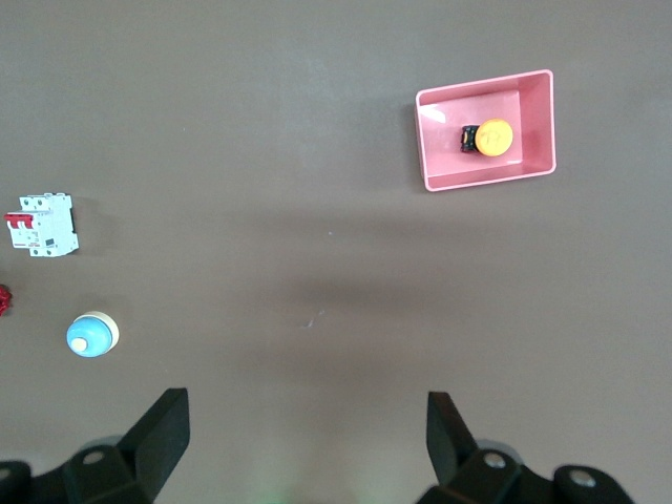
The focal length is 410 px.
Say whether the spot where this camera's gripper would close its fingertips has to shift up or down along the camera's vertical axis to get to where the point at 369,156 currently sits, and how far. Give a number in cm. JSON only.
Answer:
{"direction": "up", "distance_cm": 18.3}

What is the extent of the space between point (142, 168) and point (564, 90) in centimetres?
54.3

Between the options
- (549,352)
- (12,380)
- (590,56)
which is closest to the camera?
(590,56)

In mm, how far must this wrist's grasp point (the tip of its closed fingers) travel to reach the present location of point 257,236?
409

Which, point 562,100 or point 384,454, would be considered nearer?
point 562,100

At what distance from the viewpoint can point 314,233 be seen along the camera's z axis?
0.547 metres

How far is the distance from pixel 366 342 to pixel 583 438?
362 mm

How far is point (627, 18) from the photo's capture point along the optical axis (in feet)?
1.536

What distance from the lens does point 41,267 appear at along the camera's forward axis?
0.575 m

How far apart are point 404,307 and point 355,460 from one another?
26.6 cm

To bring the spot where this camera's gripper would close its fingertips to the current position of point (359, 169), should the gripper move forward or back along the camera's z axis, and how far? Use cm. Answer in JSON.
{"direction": "forward", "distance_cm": 36.0}

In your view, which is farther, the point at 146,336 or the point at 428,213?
the point at 146,336

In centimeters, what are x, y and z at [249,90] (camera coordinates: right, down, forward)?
(-11.1, -20.3, 50.5)

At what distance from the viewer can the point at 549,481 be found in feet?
0.338

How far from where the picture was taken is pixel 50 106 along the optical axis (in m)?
0.519

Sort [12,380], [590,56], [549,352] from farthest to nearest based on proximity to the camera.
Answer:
[12,380], [549,352], [590,56]

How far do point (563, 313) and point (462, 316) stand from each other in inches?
5.48

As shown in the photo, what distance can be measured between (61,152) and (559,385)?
76.5cm

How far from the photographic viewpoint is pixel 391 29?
0.481m

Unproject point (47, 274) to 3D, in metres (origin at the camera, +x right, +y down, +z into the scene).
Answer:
(-0.418, 0.030, 0.578)

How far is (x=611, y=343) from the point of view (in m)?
0.569

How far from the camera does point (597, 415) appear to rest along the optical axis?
1.957 feet

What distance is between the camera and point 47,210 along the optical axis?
0.508 metres

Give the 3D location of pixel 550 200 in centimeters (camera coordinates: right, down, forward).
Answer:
(27.5, -7.0, 52.4)

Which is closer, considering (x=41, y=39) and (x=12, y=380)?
(x=41, y=39)

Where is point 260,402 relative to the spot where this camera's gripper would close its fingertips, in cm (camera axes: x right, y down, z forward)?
(-10.7, 16.7, 45.1)

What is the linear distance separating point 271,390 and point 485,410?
0.321 meters
